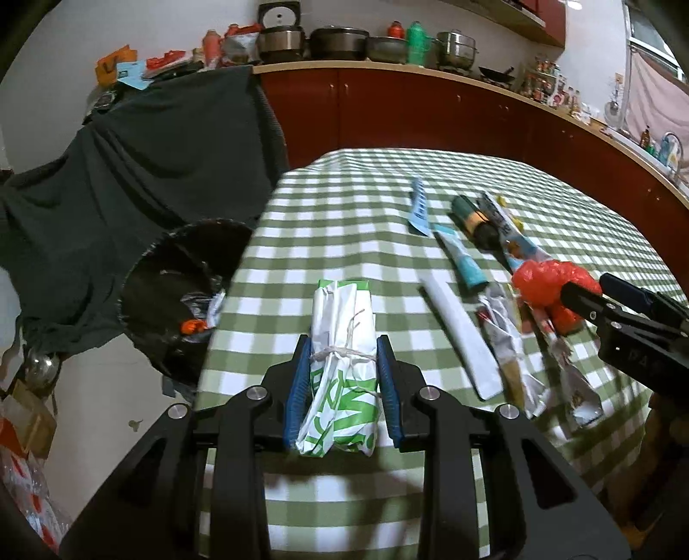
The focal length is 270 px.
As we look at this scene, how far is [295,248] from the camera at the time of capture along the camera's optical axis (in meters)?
0.22

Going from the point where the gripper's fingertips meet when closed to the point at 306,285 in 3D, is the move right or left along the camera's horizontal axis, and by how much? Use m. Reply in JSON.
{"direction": "left", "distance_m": 0.027}

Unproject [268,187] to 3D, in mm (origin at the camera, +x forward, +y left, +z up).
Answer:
(1253, 386, 462)

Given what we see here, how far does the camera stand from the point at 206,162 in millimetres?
1058

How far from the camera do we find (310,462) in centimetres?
10.6

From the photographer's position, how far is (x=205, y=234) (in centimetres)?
36.5

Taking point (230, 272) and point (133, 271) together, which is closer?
point (133, 271)

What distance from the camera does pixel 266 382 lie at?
0.08 metres

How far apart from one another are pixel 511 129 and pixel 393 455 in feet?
6.48

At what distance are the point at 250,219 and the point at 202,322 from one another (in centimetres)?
104.3

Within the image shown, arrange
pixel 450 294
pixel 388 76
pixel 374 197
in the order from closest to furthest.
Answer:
pixel 450 294
pixel 374 197
pixel 388 76

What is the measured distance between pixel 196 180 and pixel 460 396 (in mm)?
1355

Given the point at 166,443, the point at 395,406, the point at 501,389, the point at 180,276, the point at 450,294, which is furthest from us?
the point at 180,276

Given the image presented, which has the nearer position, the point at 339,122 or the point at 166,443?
the point at 166,443

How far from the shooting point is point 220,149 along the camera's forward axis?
104.5 cm

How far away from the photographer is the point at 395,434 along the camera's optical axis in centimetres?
6.5

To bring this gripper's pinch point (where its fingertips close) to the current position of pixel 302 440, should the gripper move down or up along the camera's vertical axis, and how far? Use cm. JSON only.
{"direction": "down", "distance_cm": 1.9}

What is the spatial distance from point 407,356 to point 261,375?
8.6cm

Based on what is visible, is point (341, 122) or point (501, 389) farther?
point (341, 122)

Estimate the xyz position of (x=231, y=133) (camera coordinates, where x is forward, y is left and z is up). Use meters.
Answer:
(1.019, 0.526, 0.670)

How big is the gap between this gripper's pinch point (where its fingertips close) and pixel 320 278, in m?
0.07

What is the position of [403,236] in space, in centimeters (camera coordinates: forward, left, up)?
(23.1, -5.2, 3.7)

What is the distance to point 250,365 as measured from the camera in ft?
0.47

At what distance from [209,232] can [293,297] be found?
26.7 centimetres

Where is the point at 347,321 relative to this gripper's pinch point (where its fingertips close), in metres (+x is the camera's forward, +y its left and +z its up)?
(-0.018, -0.001, 0.016)

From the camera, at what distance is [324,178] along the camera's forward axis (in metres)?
0.32

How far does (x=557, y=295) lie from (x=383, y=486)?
16.4 cm
